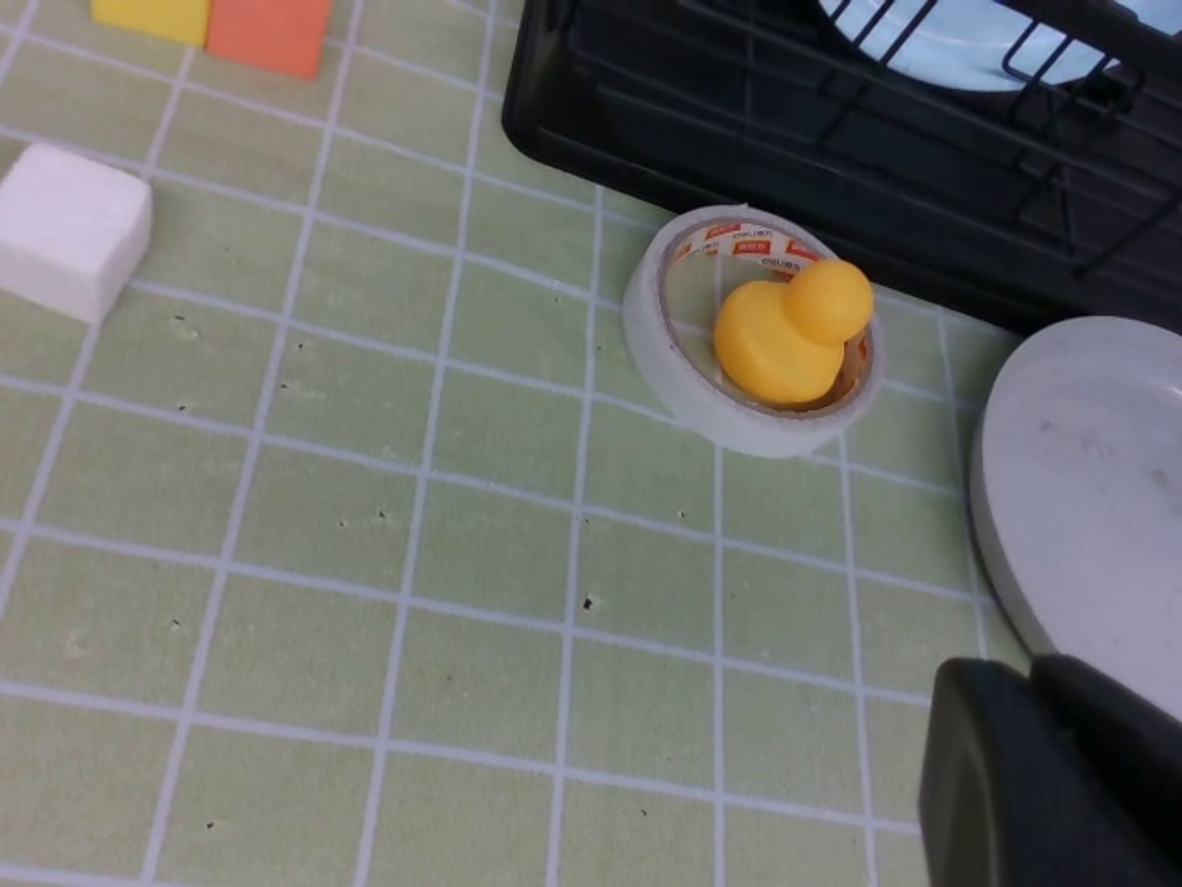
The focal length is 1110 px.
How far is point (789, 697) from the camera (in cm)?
35.6
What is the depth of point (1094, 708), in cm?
9.8
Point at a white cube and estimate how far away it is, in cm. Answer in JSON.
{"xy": [76, 217], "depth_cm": 31.5}
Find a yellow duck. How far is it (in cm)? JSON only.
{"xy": [782, 333], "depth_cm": 39.5}
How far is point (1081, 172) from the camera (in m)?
0.499
